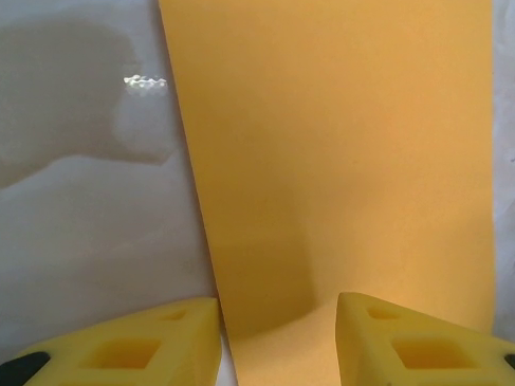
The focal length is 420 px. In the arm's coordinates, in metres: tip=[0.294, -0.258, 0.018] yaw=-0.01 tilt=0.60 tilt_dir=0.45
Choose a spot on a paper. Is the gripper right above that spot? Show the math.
Paper: pixel (333, 80)
Going straight down, the gripper lands at: (267, 302)
Gap right in the picture ~ 0.017 m
Gap up in the picture ~ 0.050 m
Picture right, in the arm's axes = (cos(yaw), sin(yaw)) = (cos(-0.01), sin(-0.01)) = (1.000, -0.010)
Picture up, in the arm's axes = (-sin(yaw), cos(yaw)) = (0.010, 1.000)
Move = gap right * picture right + gap up * picture up = 0.017 * (1.000, -0.010) + 0.050 * (0.010, 1.000) = (0.018, 0.050) m
New position = tip + move = (0.294, -0.258) + (0.018, 0.050) = (0.312, -0.208) m
Length of the move = sqrt(0.018**2 + 0.050**2) = 0.053 m
Lined up (within 0.02 m)? 0.053 >= 0.02, so no
